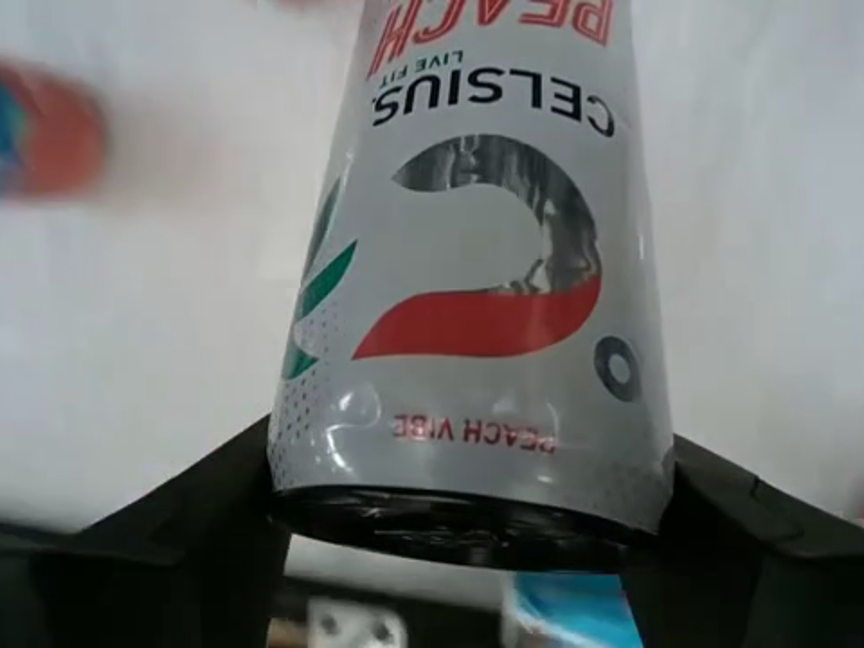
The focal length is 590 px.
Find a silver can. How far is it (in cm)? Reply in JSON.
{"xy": [470, 434], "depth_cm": 6.2}
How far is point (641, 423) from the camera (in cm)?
6.8
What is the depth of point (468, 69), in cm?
8.0
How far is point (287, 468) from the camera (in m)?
0.072
